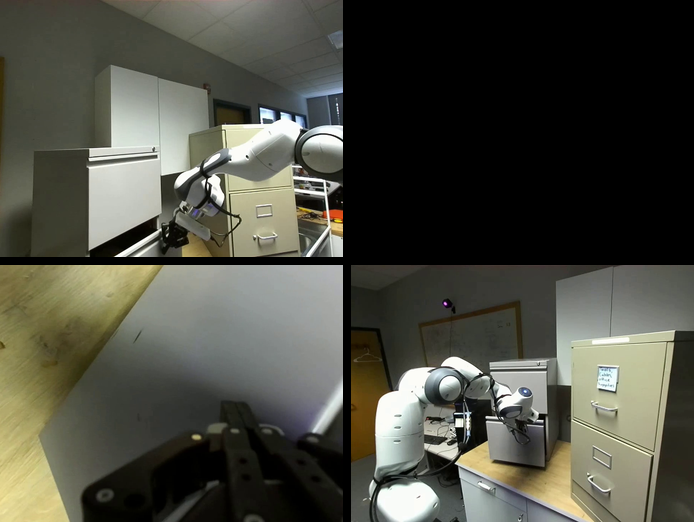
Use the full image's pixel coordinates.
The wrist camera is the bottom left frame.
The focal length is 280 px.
**Question:** depth of the spot at pixel (x=229, y=470)
Answer in mm.
**Answer:** 96 mm

**Question:** Which is nearer to us in this shot, the spot at pixel (x=191, y=498) or the spot at pixel (x=29, y=297)?
**Answer:** the spot at pixel (x=191, y=498)

**Question:** Camera distance of the spot at pixel (x=216, y=306)? Answer in mm.
**Answer:** 220 mm

**Question:** How far does the spot at pixel (x=28, y=299) lie from the point of view of this shot? Answer in mm.
**Answer:** 334 mm

